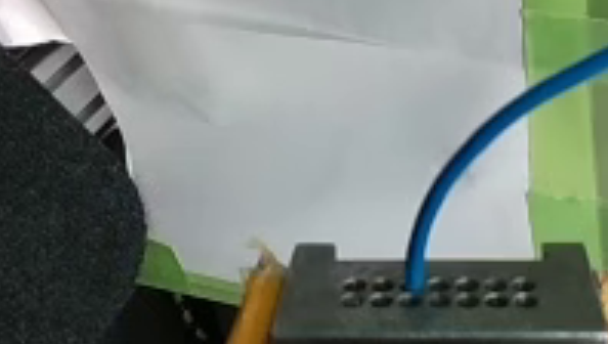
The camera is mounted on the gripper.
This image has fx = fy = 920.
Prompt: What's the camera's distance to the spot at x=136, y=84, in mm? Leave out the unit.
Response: 501

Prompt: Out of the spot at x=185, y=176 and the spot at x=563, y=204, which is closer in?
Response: spot at x=563, y=204

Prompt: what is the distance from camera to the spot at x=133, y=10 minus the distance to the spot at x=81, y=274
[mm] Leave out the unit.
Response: -76

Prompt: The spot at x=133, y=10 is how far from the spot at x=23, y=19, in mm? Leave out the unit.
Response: 81

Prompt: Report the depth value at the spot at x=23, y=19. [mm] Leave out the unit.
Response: 508

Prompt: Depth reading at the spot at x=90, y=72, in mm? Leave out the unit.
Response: 520

